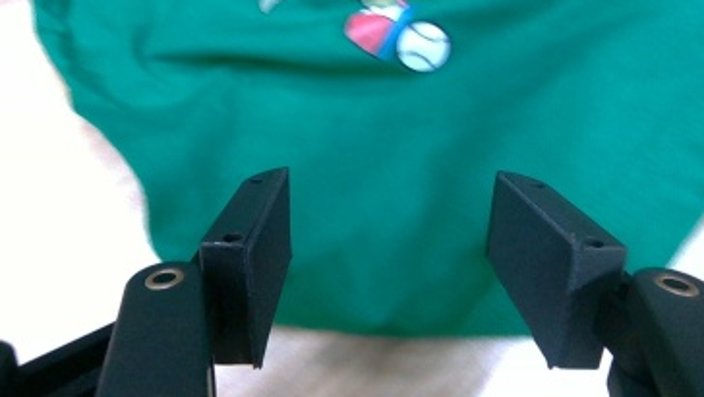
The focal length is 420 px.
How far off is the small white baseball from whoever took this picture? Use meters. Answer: 0.154 meters
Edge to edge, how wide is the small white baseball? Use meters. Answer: 0.019 meters
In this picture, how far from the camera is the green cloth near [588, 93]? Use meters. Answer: 0.128 meters
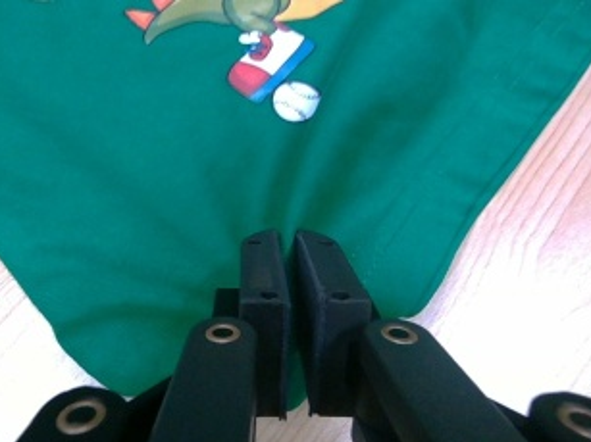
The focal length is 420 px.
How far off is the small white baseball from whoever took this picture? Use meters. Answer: 0.149 meters
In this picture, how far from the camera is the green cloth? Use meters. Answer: 0.138 meters
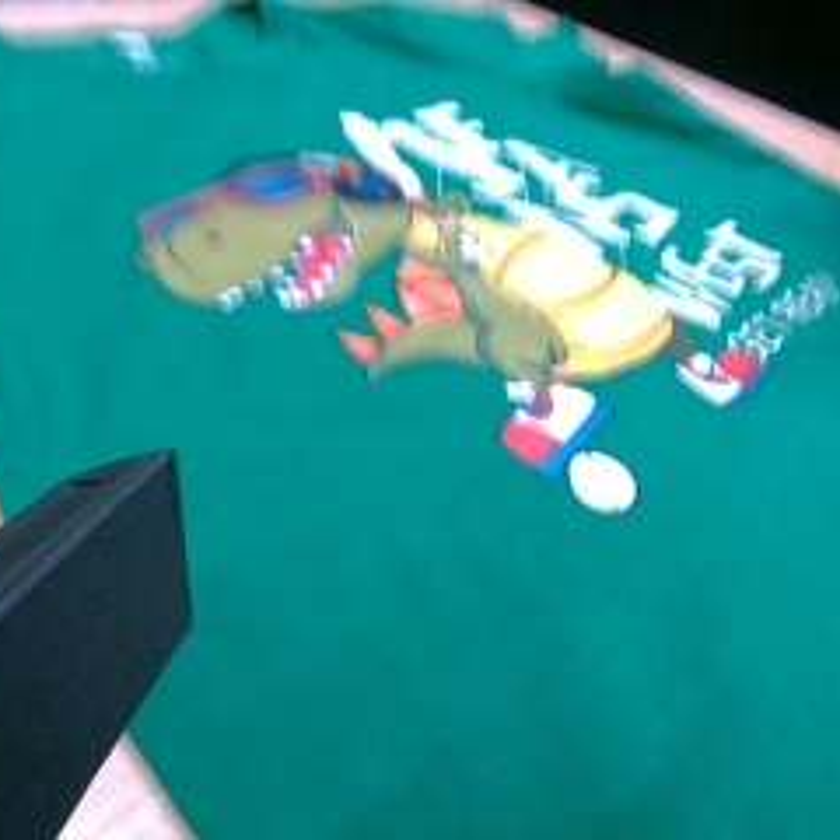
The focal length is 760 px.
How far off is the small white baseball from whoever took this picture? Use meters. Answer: 0.191 meters
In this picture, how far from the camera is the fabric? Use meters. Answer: 0.218 meters
